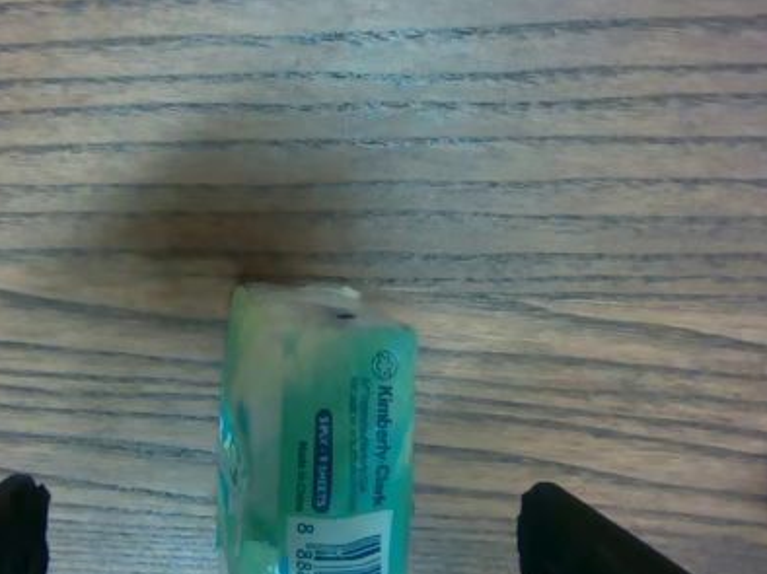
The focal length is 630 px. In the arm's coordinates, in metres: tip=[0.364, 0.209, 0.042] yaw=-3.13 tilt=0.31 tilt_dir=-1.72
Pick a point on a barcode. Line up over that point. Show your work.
Barcode: pixel (337, 559)
Where the gripper would land: (299, 513)
Error right in the image: about 0.004 m
Error up in the image: about 0.002 m
Image right, in the arm's axes = (cos(yaw), sin(yaw)) = (cos(-3.13), sin(-3.13)) = (-1.000, -0.012)
Image up, in the arm's axes = (-sin(yaw), cos(yaw)) = (0.012, -1.000)
Move = error right * image right + error up * image up = 0.004 * (-1.000, -0.012) + 0.002 * (0.012, -1.000) = (-0.004, -0.002) m
Goal = tip + move = (0.364, 0.209) + (-0.004, -0.002) = (0.360, 0.207) m
Distance to move = sqrt((-0.004)^2 + (-0.002)^2) = 0.004 m
Lined up before moving (within 0.02 m)? 0.004 < 0.02, so yes
